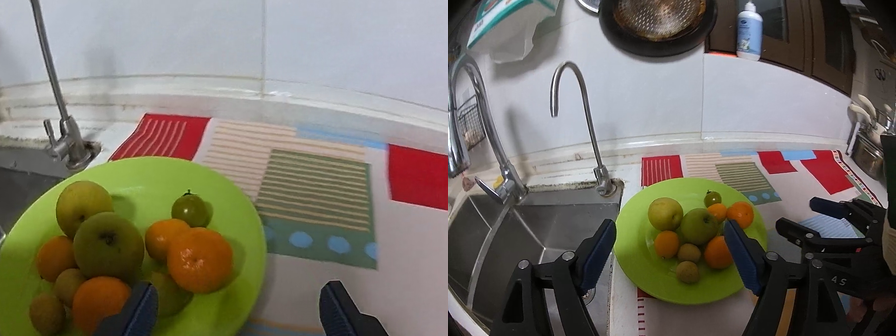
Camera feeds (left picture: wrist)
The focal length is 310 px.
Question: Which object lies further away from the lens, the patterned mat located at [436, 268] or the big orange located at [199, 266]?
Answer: patterned mat

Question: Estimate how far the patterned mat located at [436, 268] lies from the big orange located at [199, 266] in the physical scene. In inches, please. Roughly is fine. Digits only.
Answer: 7

